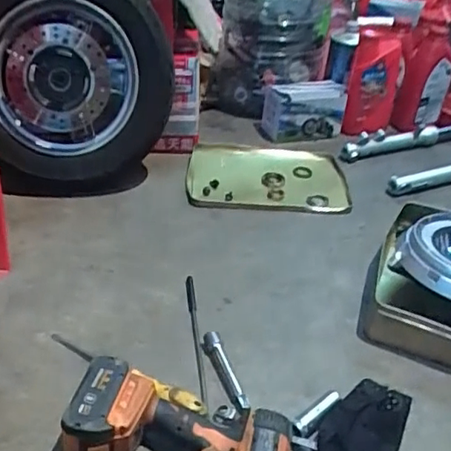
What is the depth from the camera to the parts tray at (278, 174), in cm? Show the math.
Edges: (185, 177), (348, 186)
True size parallel to the image plane ≈ 32.4 cm
Size in the image = √((348 − 185)² + (186 − 177)²) = 163 px
Focal length ≈ 580 px
Distance from the camera = focal length × true size ÷ size in the image = 580 × 32.4 ÷ 163 = 115.3 cm
